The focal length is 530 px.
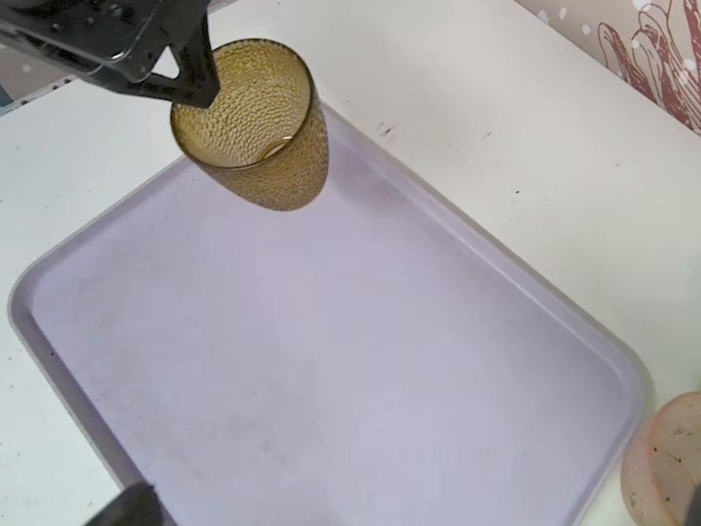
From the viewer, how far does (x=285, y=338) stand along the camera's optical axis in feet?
1.27

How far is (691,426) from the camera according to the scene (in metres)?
0.26

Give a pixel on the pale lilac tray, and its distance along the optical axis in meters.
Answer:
(327, 394), 0.369 meters

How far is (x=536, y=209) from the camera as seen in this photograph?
414 millimetres

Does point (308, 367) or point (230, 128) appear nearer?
point (230, 128)

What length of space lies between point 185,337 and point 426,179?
0.699 feet

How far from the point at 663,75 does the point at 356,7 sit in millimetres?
313

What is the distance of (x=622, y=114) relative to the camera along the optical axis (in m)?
0.45

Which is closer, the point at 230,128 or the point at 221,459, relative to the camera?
the point at 230,128

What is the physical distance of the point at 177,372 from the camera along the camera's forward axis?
38.7 cm

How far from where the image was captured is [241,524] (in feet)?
1.12

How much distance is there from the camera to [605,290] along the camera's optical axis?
14.93 inches

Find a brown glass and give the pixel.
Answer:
(260, 138)

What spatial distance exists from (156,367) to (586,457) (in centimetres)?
28.8

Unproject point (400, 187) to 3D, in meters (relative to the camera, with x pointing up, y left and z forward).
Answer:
(0.059, -0.043, 0.431)

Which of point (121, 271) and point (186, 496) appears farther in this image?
point (121, 271)

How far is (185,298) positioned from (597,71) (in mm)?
411

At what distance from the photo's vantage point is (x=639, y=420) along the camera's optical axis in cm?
33.4

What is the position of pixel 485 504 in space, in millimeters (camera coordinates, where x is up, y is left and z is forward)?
(-135, -84, 329)
